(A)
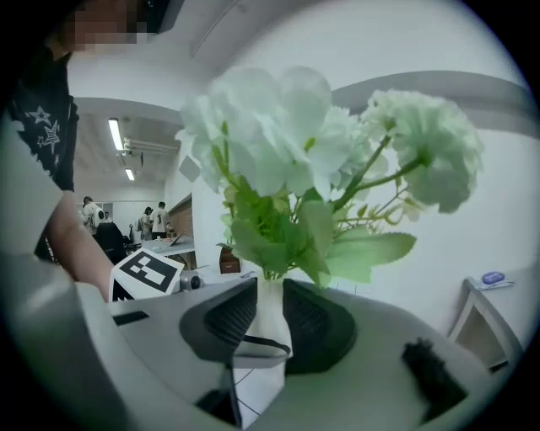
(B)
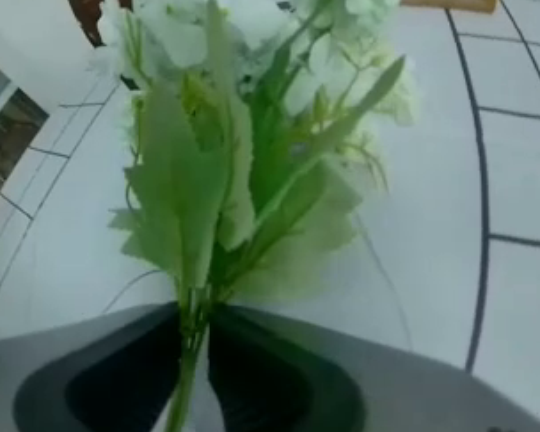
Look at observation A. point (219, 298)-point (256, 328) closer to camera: point (219, 298)
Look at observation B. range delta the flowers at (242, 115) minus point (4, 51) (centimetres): -30
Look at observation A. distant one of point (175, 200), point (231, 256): point (175, 200)
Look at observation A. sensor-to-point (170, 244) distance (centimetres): 132
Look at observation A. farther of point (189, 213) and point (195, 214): point (189, 213)
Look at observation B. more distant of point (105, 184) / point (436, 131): point (105, 184)
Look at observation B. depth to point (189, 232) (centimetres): 10
